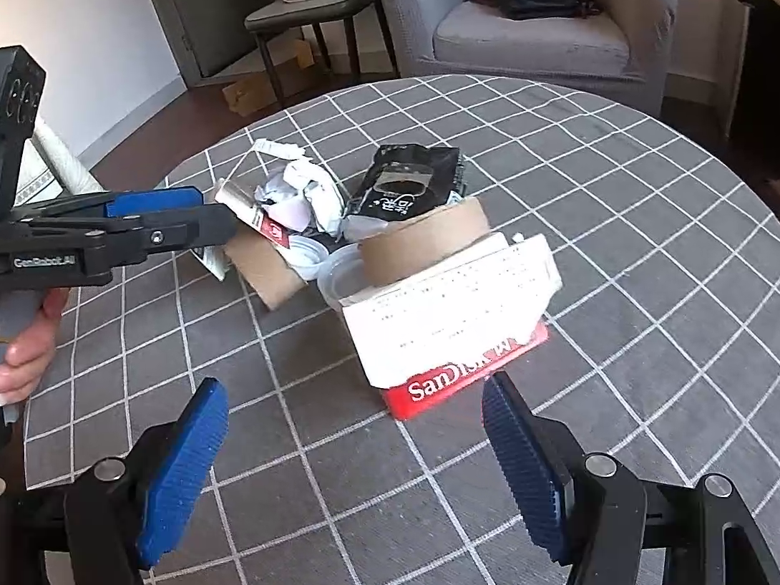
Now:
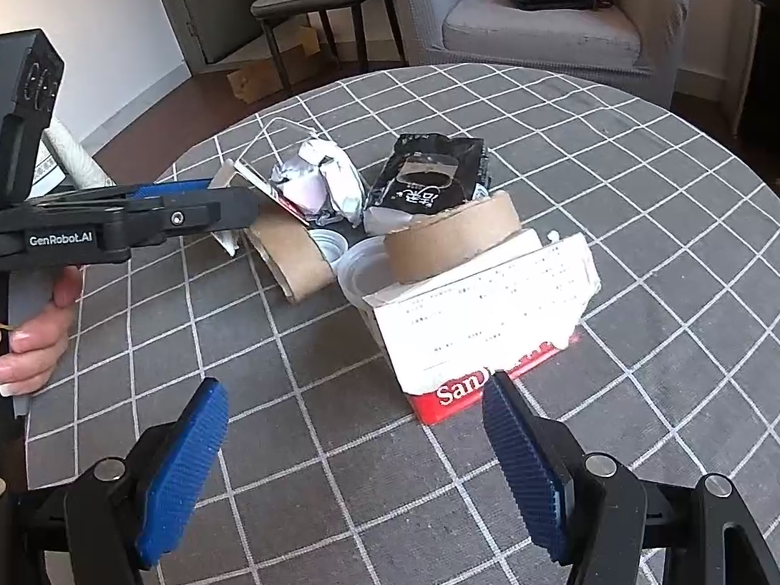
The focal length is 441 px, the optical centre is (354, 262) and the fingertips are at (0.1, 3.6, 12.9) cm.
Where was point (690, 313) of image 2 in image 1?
[663, 310]
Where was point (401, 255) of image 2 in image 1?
[373, 259]
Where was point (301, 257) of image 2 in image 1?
[277, 268]
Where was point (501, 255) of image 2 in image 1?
[466, 256]
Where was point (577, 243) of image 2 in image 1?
[538, 244]
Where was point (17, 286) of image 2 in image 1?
[4, 303]
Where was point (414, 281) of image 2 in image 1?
[386, 283]
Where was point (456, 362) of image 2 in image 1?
[421, 358]
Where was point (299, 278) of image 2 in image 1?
[275, 287]
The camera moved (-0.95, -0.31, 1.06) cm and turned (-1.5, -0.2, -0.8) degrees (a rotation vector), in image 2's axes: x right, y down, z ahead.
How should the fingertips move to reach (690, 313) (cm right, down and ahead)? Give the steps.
Match in image 1: (663, 310)
Lens distortion: too large to triangulate
Depth: about 15.7 cm
Right of the camera: about 15.4 cm
Down from the camera: about 2.3 cm
From the fingertips = (right, down, depth) - fingertips = (15.4, 2.3, 15.7) - (0.1, 3.6, 12.9) = (15.3, -1.3, 2.8) cm
Between the fingers? no
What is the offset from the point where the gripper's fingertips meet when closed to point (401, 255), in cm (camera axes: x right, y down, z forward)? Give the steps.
Match in image 1: (373, 259)
Lens distortion: small
With the camera's turn undone = (373, 259) rotated by (1.5, 0.2, 0.8) degrees = (375, 248)
Parallax in x = 375 - 401 = -26 px
Pixels from centre = 375 - 354 = 21 px
Depth = (focal length * move right - pixels from centre * move ahead) / parallax = (441 * (-0.95) - 21 * 1.06) / (-26) = (-418.95 - 22.26) / (-26) = -441.21 / (-26) = 17.0 cm
Right of the camera = (x - centre x) * depth / focal length = (401 - 354) * 17.0 / 441 = 1.8 cm
Down from the camera = (y - centre y) * depth / focal length = (255 - 262) * 17.0 / 441 = -0.3 cm
From the fingertips = (right, down, depth) - fingertips = (1.8, -0.3, 17.0) - (0.1, 3.6, 12.9) = (1.7, -3.9, 4.1) cm
Between the fingers? no
